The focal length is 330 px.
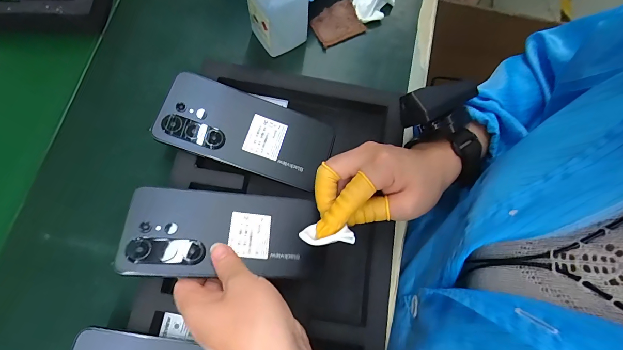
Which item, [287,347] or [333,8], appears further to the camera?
[333,8]

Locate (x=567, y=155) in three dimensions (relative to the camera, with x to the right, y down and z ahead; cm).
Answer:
(15.7, -1.2, 20.1)

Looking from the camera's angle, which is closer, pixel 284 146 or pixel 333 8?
pixel 284 146

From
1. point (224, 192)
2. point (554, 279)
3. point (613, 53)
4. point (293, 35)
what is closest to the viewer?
point (554, 279)

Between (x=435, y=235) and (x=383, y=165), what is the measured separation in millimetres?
115

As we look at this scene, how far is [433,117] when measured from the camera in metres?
0.276

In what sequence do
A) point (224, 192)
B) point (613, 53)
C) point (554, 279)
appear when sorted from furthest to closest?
point (224, 192)
point (613, 53)
point (554, 279)

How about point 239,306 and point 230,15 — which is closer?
point 239,306

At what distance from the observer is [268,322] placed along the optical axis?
0.684ft

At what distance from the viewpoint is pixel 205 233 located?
0.282m

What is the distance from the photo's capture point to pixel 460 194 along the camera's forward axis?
30.2 centimetres

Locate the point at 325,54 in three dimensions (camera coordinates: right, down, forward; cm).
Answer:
(1.7, -14.6, 39.6)

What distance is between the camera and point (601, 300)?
0.165 meters

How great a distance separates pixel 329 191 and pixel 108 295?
0.230m

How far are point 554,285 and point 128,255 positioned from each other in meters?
0.290

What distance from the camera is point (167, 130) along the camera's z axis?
31.0 cm

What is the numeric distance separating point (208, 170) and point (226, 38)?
0.175 meters

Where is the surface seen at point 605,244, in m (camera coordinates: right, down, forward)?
(0.159, 0.038, 0.176)

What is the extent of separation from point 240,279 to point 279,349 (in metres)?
0.055

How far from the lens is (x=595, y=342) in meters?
0.148

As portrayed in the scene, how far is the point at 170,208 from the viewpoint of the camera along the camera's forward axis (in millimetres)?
284

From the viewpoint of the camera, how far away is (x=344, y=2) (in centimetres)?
40.5

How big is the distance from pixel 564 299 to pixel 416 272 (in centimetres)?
15.7
